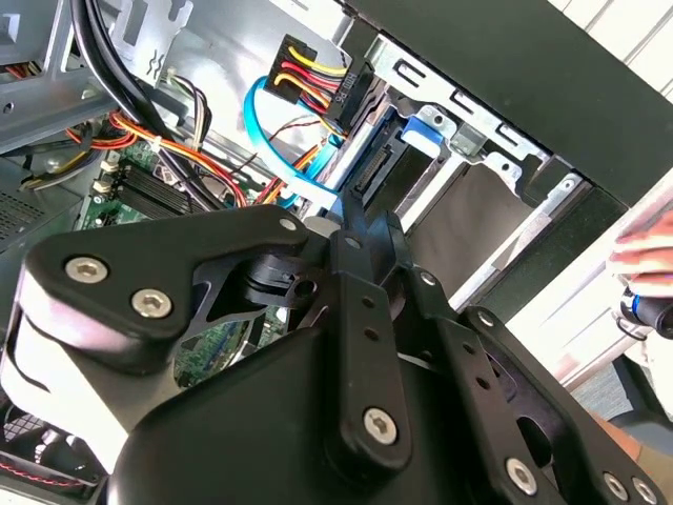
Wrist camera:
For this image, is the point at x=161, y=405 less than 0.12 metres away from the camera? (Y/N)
Y.
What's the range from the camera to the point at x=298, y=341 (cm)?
About 9 centimetres.
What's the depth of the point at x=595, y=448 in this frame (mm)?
About 84 millimetres.
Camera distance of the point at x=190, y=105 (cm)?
About 32 centimetres.
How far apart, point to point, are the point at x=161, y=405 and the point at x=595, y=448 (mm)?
About 84 millimetres.
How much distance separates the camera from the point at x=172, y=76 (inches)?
About 11 inches.
